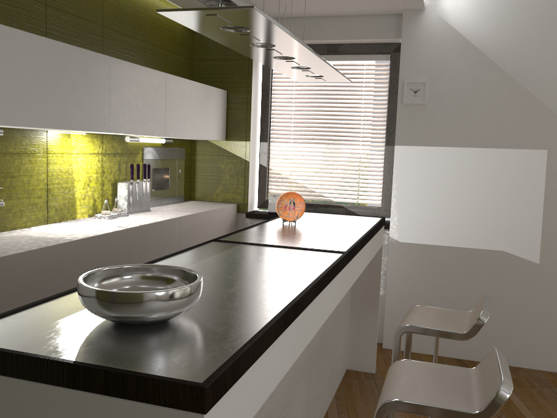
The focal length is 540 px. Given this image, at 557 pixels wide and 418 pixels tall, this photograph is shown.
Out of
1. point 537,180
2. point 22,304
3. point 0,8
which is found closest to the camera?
point 22,304

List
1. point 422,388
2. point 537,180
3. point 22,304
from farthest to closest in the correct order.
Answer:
point 537,180 > point 22,304 > point 422,388

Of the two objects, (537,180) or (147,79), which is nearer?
(147,79)

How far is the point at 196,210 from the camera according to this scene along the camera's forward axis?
4.19 meters

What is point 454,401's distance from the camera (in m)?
1.85

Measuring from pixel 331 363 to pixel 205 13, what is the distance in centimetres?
235

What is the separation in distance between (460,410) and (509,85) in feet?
9.47

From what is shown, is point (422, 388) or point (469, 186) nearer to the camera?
point (422, 388)

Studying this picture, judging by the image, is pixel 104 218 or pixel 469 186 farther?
pixel 469 186

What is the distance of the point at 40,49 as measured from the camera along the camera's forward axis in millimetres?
2579

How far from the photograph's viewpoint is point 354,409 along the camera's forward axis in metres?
3.35

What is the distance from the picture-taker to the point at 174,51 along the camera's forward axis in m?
4.47

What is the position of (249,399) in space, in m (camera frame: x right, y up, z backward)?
(-0.07, -0.44, -1.26)

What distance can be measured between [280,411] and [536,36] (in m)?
3.20

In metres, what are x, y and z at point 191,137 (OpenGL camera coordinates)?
(-0.66, 0.54, -4.13)

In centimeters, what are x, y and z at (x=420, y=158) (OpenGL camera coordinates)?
(110, 39, -419)

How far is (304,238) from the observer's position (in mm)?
2749

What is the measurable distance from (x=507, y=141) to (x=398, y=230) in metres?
1.04

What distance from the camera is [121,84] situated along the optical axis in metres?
3.23

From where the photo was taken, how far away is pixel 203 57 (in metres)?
4.76

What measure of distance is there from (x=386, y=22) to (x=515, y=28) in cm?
95

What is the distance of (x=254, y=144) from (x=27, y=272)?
2.68 metres

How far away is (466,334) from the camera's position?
257 centimetres
